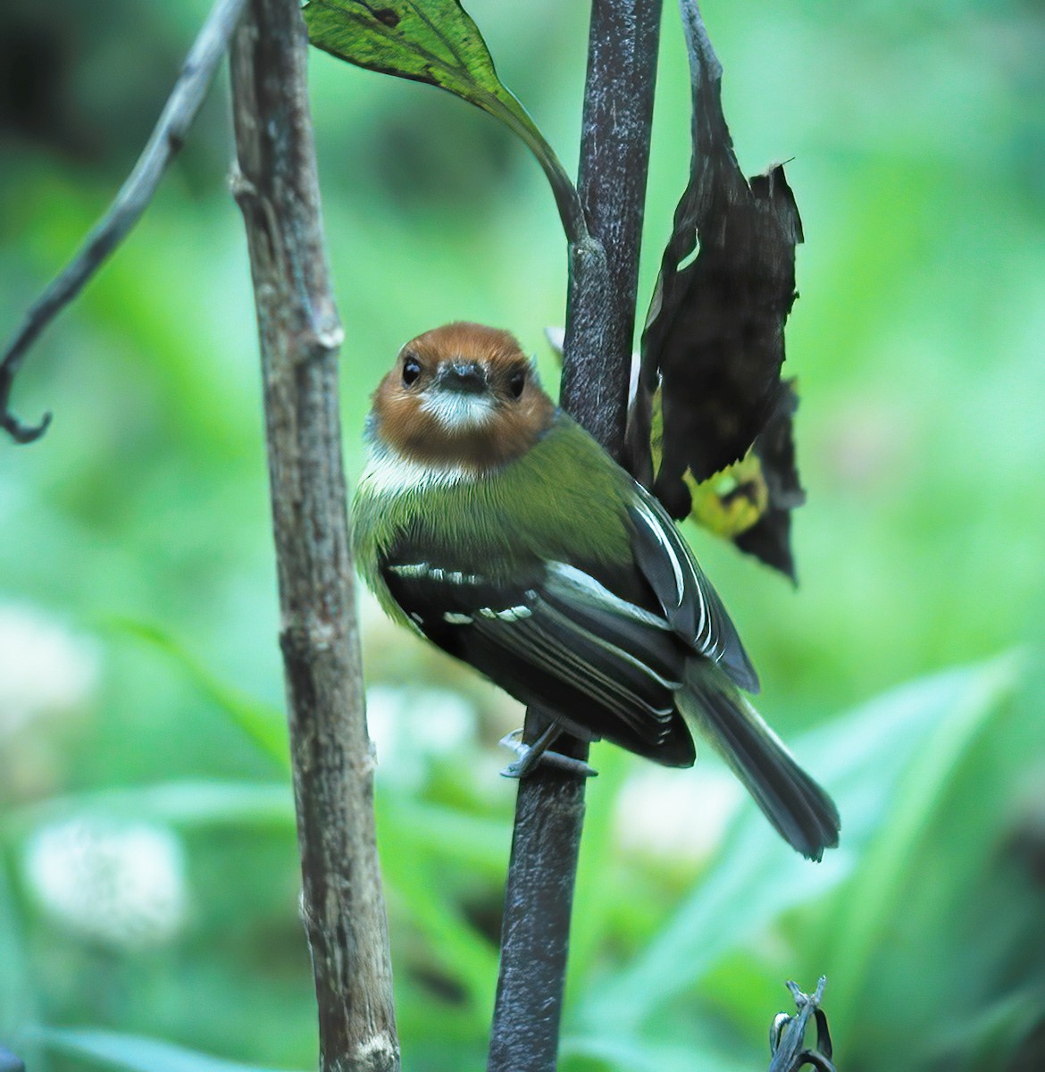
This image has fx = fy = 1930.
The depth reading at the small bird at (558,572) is 0.248m.
